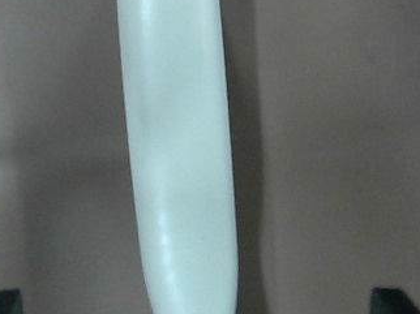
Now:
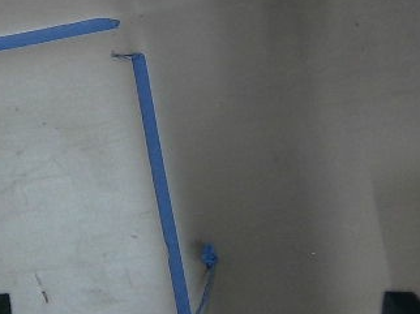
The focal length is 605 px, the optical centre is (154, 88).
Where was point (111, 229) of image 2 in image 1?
out of view
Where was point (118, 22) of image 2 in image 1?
out of view
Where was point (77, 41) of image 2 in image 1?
out of view
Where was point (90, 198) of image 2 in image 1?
out of view
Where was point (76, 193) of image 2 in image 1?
out of view
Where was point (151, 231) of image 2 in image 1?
out of view
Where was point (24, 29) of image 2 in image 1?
out of view
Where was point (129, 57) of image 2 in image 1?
out of view
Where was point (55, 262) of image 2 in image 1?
out of view
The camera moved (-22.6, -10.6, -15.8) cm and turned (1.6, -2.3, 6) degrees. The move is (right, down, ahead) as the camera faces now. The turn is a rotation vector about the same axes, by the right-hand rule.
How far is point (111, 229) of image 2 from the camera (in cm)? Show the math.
Match in image 1: out of view, so can't triangulate
Depth ~ 45.2 cm
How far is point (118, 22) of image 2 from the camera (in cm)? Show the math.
Match in image 1: out of view, so can't triangulate
Depth ~ 44.4 cm
